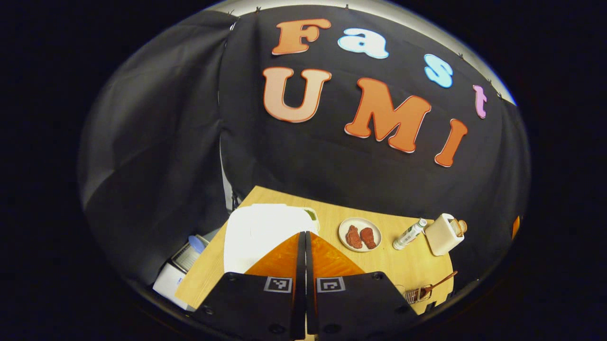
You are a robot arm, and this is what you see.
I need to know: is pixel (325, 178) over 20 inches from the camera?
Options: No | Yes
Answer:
Yes
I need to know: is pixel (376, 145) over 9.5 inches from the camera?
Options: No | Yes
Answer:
Yes
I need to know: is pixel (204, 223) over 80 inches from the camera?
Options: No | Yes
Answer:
No
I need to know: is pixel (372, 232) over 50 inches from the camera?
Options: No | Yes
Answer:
No
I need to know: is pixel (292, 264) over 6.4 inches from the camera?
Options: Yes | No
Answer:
No
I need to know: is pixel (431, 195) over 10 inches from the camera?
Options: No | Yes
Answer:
Yes
